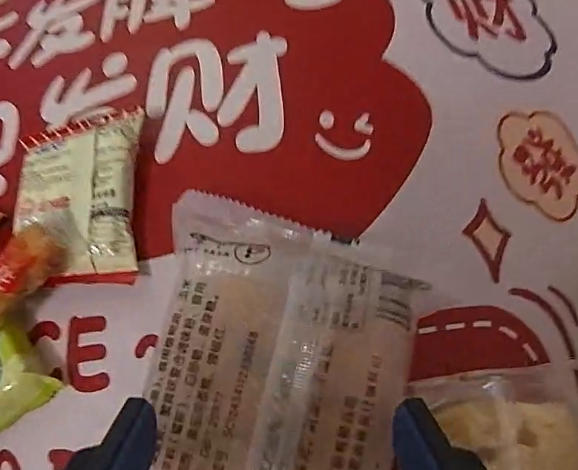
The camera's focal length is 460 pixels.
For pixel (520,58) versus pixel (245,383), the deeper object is pixel (520,58).
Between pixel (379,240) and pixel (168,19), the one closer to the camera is pixel (379,240).
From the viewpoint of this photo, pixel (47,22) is twenty-five centimetres away.
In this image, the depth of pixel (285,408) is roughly eleven centimetres.
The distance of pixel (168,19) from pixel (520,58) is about nineteen centimetres.
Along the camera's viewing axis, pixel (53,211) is seventeen centimetres out.
